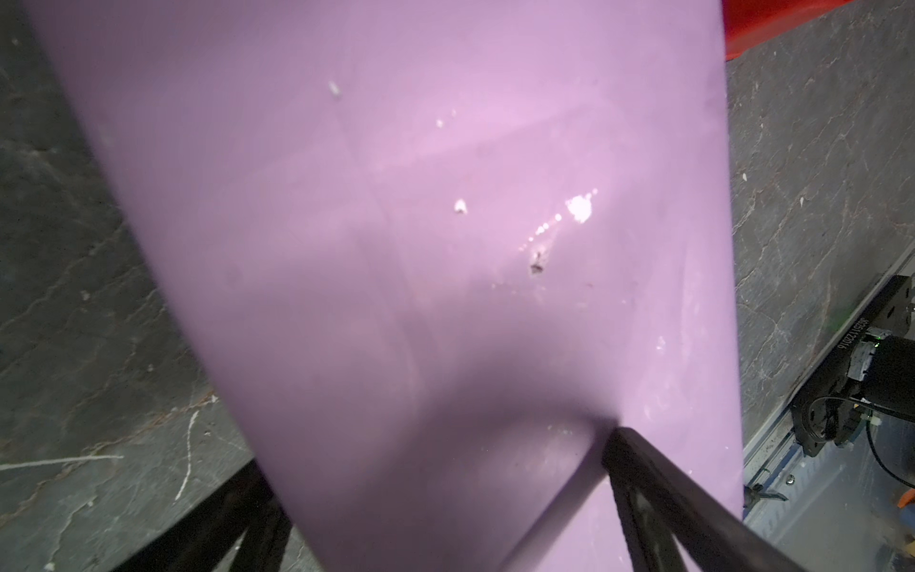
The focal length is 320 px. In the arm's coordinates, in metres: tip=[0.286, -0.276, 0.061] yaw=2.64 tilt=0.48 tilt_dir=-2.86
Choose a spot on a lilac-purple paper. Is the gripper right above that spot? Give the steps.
Lilac-purple paper: at (344, 159)
Spot straight below the gripper: (453, 456)
Offset right in the image: about -0.028 m
Offset up in the image: about 0.071 m
Image right, in the arm's axes = (cos(yaw), sin(yaw)) = (cos(2.64), sin(2.64)) = (-0.877, 0.481)
Image up, in the arm's axes = (-sin(yaw), cos(yaw)) = (-0.481, -0.877)
Move = offset right * image right + offset up * image up = -0.028 * (-0.877, 0.481) + 0.071 * (-0.481, -0.877) = (-0.010, -0.076) m
Goal = tip + move = (0.286, -0.276) + (-0.010, -0.076) = (0.276, -0.352) m
Length of the move = sqrt((-0.010)^2 + (-0.076)^2) = 0.077 m
Lined up (within 0.02 m)? 0.077 >= 0.02, so no
